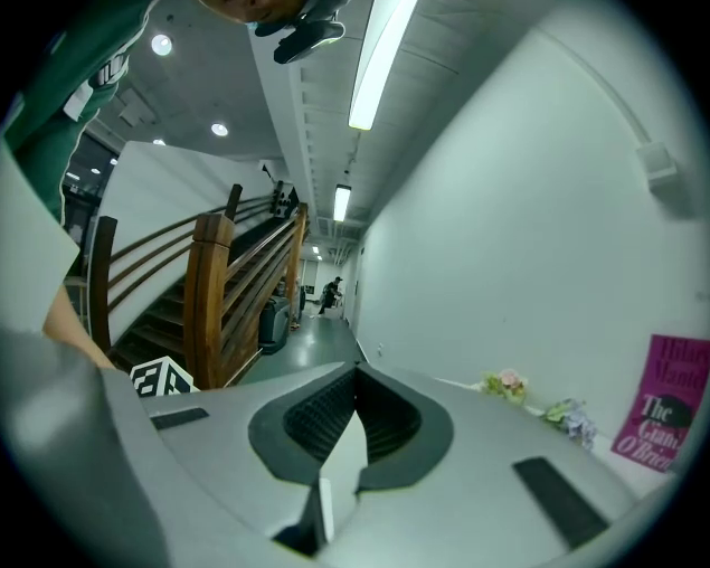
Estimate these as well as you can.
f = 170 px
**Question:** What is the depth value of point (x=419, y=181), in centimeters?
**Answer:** 118.9 cm

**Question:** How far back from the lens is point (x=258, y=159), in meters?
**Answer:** 3.078 m

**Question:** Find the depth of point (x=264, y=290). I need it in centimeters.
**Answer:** 179.6 cm

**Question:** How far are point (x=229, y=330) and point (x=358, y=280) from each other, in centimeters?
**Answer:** 258.1 cm

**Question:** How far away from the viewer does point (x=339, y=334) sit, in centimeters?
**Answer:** 314.4 cm

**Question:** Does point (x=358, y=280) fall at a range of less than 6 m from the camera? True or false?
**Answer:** true

